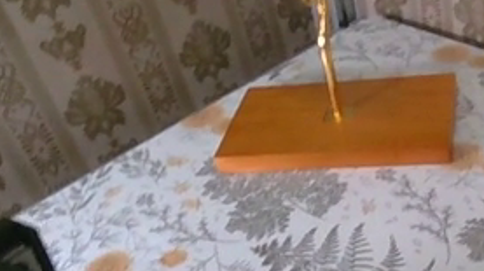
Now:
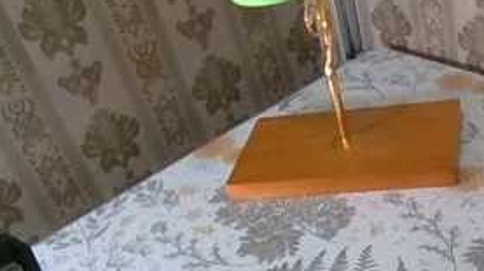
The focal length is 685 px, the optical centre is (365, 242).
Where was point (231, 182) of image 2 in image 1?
[220, 154]
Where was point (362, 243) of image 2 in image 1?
[354, 221]
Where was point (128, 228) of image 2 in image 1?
[113, 199]
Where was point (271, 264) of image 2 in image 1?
[260, 241]
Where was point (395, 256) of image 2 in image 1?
[388, 235]
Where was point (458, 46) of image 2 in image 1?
[454, 17]
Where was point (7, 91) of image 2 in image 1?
out of view
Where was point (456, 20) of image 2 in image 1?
out of view
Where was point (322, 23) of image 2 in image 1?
out of view
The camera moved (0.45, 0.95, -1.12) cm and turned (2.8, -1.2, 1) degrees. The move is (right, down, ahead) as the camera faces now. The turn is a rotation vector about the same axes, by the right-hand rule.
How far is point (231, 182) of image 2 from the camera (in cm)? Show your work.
Match in image 1: (220, 154)
Lens distortion: small
Without the rotation = (220, 154) rotated by (-2.8, 1.2, -1) degrees = (234, 191)
Parallax in y = 191 − 182 = 9 px, too small to triangulate
Estimated depth ≈ 63.3 cm
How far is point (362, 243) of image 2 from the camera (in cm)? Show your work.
Match in image 1: (354, 221)
Lens distortion: small
Without the rotation = (354, 221) rotated by (-2.8, 1.2, -1) degrees = (368, 255)
Parallax in y = 255 − 243 = 12 px
Pixels from centre = 255 − 242 = 13 px
Depth = (focal length × move down − pixels from centre × move ahead) ÷ parallax = (685 × 0.95 − 13 × (-1.12)) ÷ 12 = (650.75 − (-14.56)) ÷ 12 = 665.31 ÷ 12 = 55.4 cm
